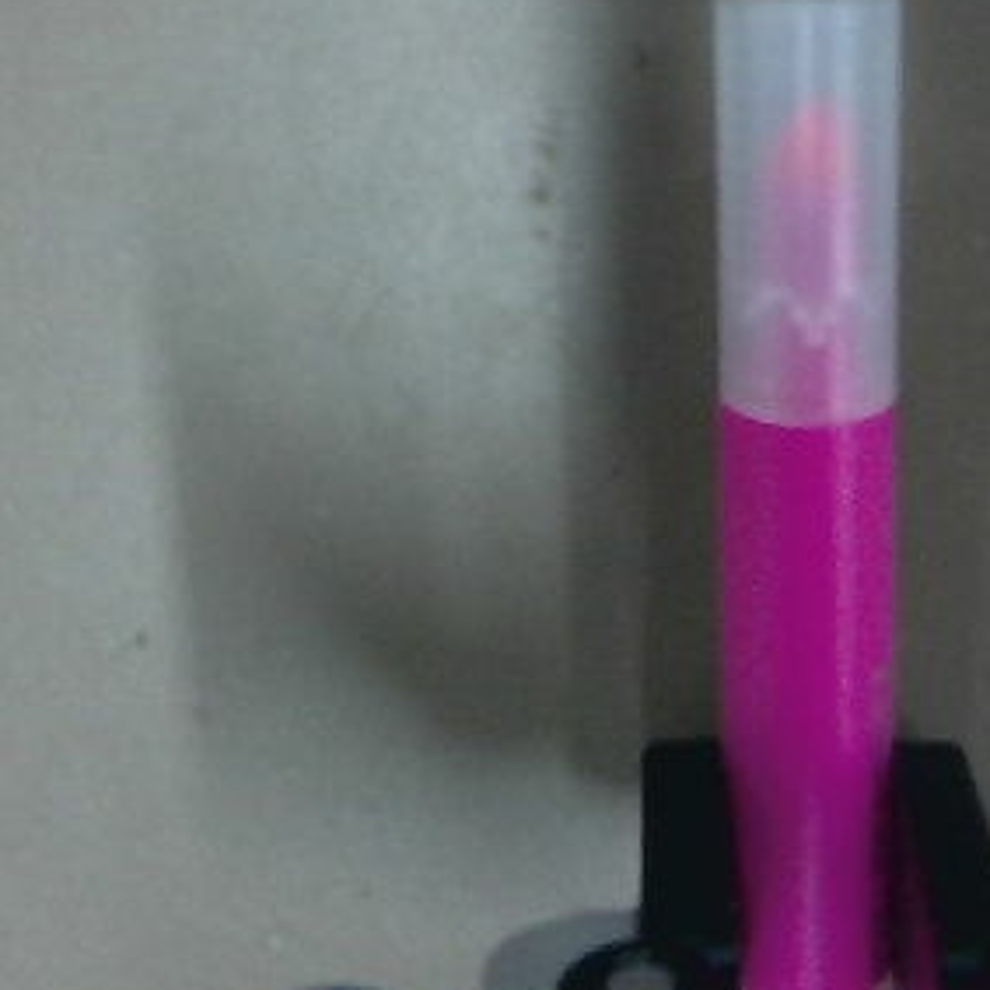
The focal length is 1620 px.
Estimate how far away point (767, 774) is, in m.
0.141
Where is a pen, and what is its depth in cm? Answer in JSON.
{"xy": [802, 64], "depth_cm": 13.3}
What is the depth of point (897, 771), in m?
0.150
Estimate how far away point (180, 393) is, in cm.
15.5
